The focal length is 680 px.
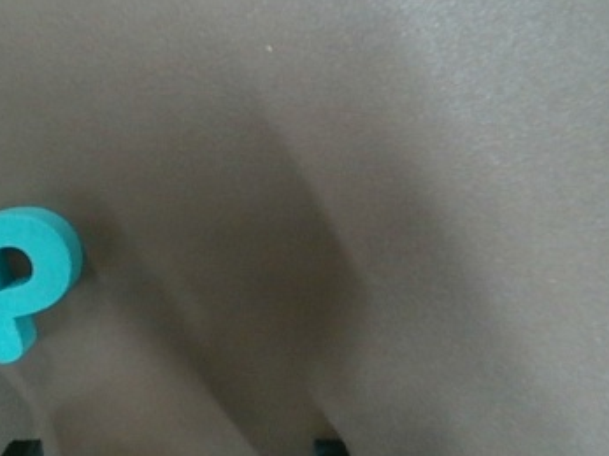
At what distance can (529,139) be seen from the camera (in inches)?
5.31

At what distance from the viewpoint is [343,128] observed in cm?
13.3

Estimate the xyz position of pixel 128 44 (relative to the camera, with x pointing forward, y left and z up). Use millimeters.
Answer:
(127, 34, 35)

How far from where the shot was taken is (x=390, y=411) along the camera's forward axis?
0.15m

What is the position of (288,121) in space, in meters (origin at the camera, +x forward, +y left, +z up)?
(0.132, 0.003, 0.021)

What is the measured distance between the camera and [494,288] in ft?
0.47

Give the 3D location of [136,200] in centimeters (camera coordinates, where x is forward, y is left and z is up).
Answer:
(13.5, 3.4, 0.6)

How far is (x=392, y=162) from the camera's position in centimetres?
13.5

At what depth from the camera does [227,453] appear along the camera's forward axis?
0.498 ft

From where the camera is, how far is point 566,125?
134 mm

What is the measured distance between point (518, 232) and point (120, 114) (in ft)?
0.27

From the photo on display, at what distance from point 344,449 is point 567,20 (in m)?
0.10

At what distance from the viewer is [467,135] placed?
0.441ft

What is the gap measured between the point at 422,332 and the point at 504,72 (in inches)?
2.12

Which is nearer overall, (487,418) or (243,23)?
(243,23)

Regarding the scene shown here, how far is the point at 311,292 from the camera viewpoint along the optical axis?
14.2 cm

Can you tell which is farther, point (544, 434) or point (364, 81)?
point (544, 434)

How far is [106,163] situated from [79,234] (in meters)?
0.02

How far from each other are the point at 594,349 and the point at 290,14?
91mm

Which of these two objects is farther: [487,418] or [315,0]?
[487,418]

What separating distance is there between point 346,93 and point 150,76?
0.125 feet
